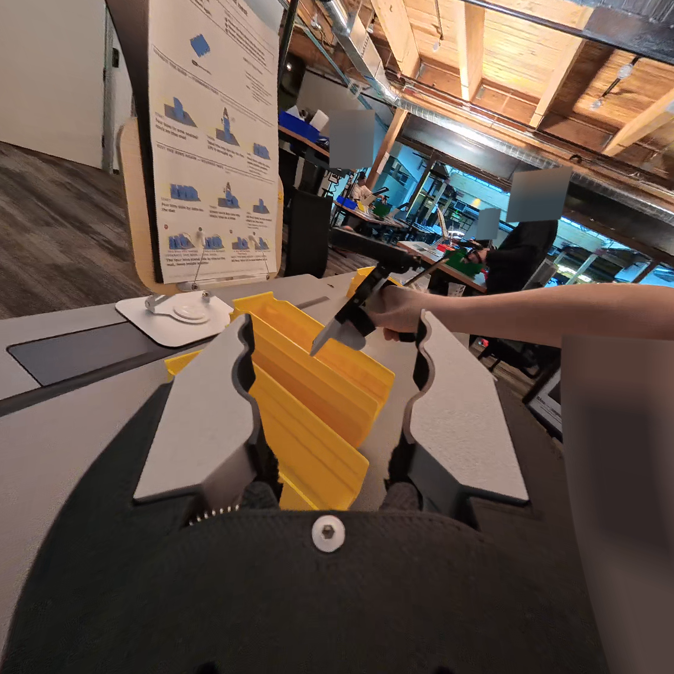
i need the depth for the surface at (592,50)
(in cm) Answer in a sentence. In this image, the depth of the surface at (592,50) is roughly 324.4 cm.
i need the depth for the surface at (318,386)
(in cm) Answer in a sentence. In this image, the depth of the surface at (318,386) is roughly 43.5 cm.
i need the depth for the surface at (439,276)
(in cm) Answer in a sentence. In this image, the depth of the surface at (439,276) is roughly 227.3 cm.
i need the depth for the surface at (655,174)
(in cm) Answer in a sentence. In this image, the depth of the surface at (655,174) is roughly 438.2 cm.
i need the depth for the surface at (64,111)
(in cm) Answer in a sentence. In this image, the depth of the surface at (64,111) is roughly 290.7 cm.
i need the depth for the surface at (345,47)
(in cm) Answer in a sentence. In this image, the depth of the surface at (345,47) is roughly 418.8 cm.
